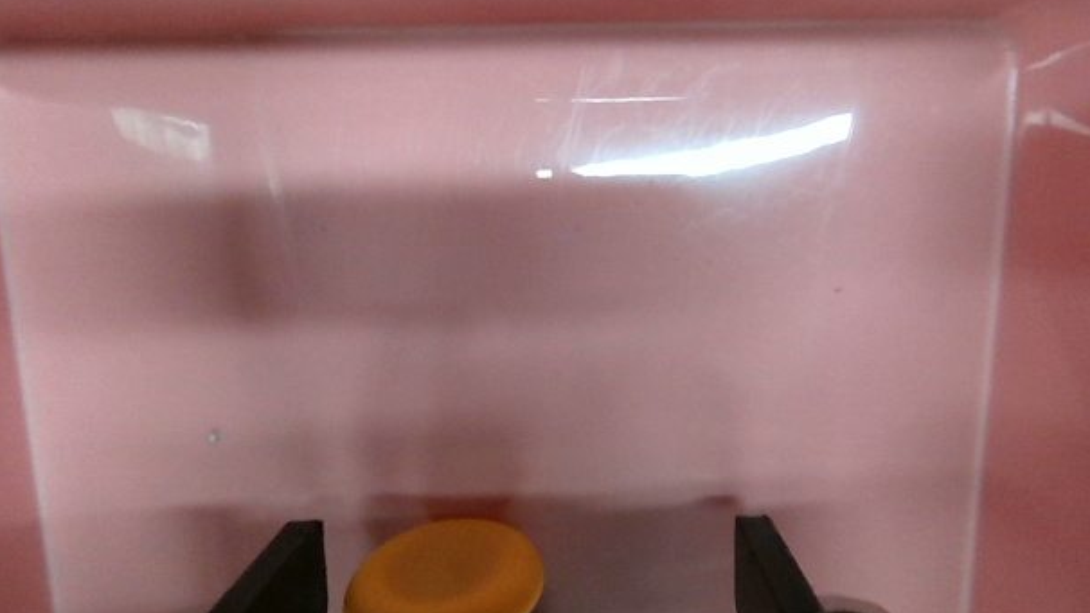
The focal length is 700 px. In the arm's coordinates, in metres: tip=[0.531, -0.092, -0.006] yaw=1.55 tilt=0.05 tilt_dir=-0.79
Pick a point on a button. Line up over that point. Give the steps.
Button: pixel (443, 585)
Where the gripper would land: (530, 531)
Gap right in the picture: about -0.015 m
Gap up in the picture: about 0.003 m
Picture right, in the arm's axes = (cos(yaw), sin(yaw)) = (cos(1.55), sin(1.55)) = (0.021, 1.000)
Picture up, in the arm's axes = (-sin(yaw), cos(yaw)) = (-1.000, 0.021)
Move = gap right * picture right + gap up * picture up = -0.015 * (0.021, 1.000) + 0.003 * (-1.000, 0.021) = (-0.003, -0.015) m
New position = tip + move = (0.531, -0.092) + (-0.003, -0.015) = (0.528, -0.107) m
Distance to move = sqrt((-0.003)^2 + (-0.015)^2) = 0.015 m
Lined up before the move (within 0.02 m)? 0.015 < 0.02, so yes
